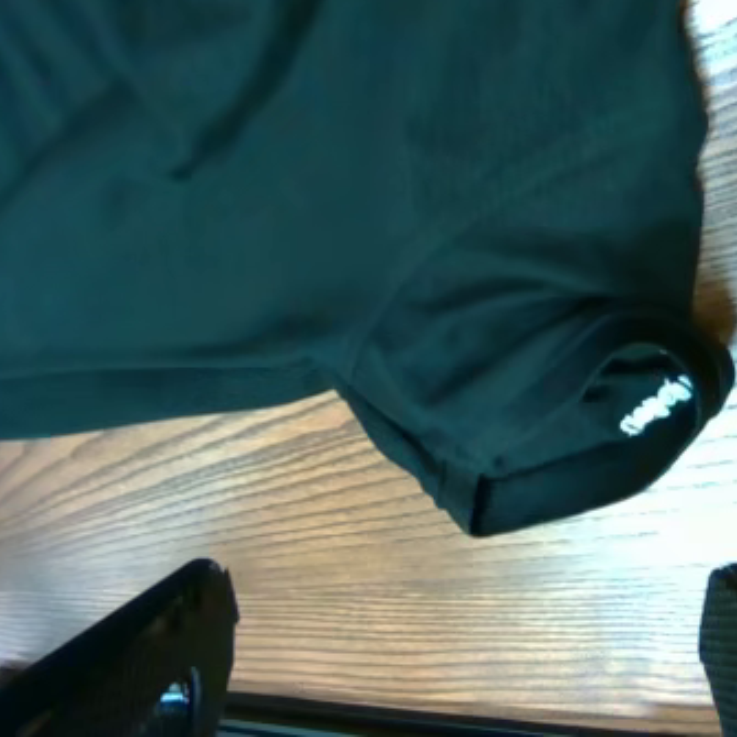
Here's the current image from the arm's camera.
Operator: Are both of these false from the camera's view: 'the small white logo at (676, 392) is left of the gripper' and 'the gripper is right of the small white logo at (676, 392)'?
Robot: Yes.
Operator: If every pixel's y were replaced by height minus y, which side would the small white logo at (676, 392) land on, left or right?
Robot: Right.
